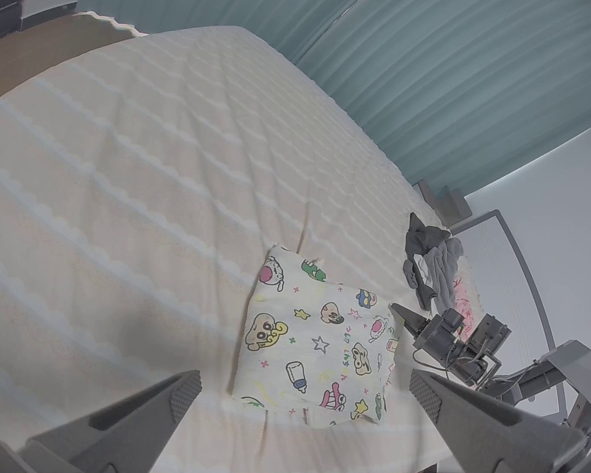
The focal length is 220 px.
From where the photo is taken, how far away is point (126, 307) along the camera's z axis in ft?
0.605

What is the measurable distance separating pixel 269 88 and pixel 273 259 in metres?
0.611

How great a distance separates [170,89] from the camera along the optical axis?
0.372m

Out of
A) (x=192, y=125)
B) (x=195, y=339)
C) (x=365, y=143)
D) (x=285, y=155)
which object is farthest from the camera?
(x=365, y=143)

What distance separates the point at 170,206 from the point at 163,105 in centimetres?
22.2

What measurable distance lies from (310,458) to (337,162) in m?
0.722

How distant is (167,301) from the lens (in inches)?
8.42

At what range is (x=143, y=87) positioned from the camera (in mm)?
331

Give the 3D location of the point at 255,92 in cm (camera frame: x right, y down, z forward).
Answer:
(-11.3, -40.5, 57.6)

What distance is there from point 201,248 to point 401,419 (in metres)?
0.505

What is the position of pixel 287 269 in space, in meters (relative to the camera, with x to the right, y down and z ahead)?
(-0.011, 0.044, 0.300)

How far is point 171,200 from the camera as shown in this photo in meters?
0.275

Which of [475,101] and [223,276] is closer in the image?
[223,276]

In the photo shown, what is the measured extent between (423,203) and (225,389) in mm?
1494

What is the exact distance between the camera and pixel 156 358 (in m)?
0.178

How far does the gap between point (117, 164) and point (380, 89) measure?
4.845ft

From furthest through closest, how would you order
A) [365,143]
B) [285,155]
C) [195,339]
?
1. [365,143]
2. [285,155]
3. [195,339]

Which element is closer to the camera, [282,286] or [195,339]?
[195,339]

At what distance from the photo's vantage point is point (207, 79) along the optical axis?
0.465 metres

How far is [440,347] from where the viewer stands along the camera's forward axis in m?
0.316

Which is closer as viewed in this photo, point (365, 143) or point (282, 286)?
point (282, 286)

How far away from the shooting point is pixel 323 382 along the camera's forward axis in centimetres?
22.3

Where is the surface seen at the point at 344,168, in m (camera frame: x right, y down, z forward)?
(0.155, -0.220, 0.703)
